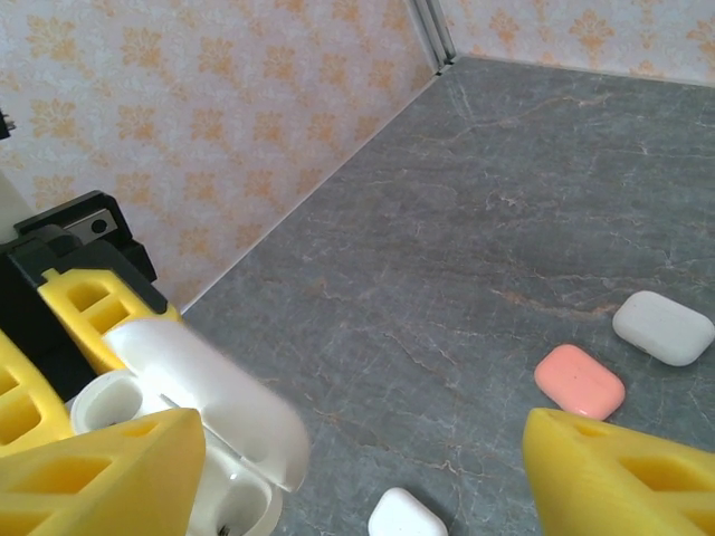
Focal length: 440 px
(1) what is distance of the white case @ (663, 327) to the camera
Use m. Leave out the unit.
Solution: 0.317
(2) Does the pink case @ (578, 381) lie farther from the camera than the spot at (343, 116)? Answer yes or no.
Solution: No.
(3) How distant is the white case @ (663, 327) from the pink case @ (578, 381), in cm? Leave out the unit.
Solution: 7.2
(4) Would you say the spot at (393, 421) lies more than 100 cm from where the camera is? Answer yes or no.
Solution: No.
